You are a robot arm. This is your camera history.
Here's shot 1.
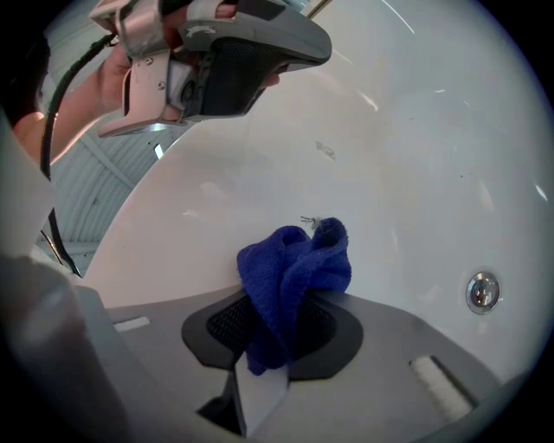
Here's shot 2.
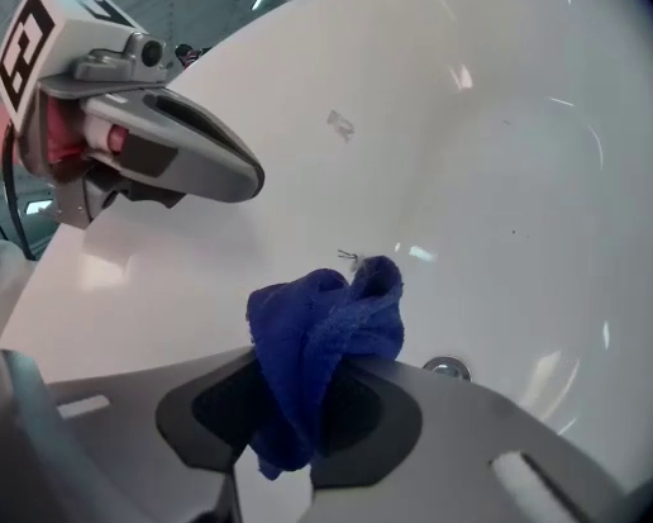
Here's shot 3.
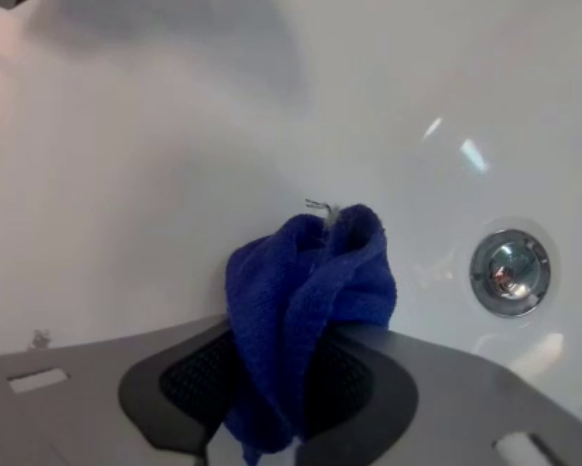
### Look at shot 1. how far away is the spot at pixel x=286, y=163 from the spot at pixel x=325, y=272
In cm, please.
19.5 centimeters

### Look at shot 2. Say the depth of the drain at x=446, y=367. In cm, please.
22.5 centimeters

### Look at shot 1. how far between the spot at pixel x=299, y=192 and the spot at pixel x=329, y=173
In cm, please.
10.1 centimeters

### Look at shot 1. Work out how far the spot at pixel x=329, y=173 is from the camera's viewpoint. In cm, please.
25.4 centimeters

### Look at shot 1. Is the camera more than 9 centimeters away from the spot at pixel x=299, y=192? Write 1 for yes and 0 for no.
1

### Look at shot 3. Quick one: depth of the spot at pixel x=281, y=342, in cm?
8.4 centimeters

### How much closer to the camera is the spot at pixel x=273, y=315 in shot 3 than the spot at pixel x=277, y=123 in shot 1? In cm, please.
16.8 centimeters

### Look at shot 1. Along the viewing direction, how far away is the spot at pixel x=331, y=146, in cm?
29.4 centimeters

